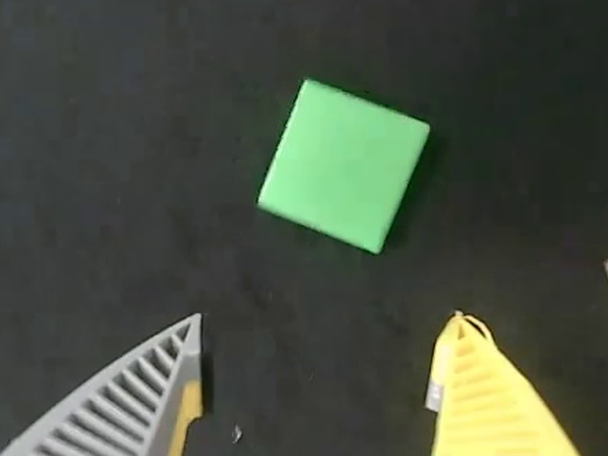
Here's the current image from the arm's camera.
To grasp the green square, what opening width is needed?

roughly 34 mm

